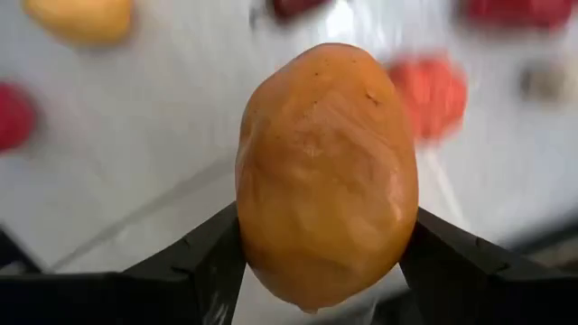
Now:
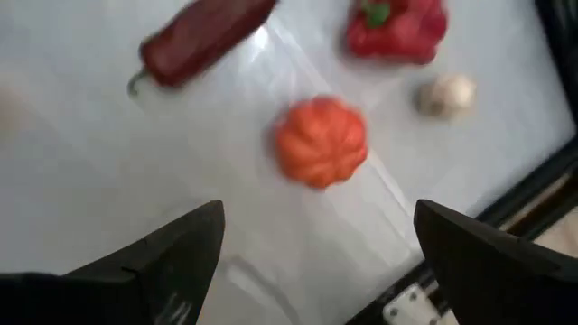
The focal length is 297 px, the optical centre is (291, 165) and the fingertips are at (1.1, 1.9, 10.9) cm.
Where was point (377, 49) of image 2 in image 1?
[501, 15]
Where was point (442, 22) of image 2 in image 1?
out of view
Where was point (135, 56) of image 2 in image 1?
out of view
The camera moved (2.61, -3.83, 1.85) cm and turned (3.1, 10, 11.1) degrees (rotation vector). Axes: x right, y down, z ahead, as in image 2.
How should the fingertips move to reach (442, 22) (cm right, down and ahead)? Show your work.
Same point in image 1: out of view, so can't triangulate
Estimated depth ≈ 23.7 cm
Right of the camera ≈ 12.2 cm
Down from the camera ≈ -11.6 cm
From the fingertips = (right, down, depth) - fingertips = (12.2, -11.6, 23.7) - (1.1, 1.9, 10.9) = (11.1, -13.5, 12.8) cm
If I closed now, would that point be between the fingertips? no
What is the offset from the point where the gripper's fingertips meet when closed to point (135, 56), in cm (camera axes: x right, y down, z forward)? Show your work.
Same point in image 1: out of view, so can't triangulate
Estimated depth ≈ 23.7 cm
Right of the camera ≈ -12.6 cm
Down from the camera ≈ -8.8 cm
From the fingertips = (right, down, depth) - fingertips = (-12.6, -8.8, 23.7) - (1.1, 1.9, 10.9) = (-13.7, -10.7, 12.8) cm
If I closed now, would that point be between the fingertips? no
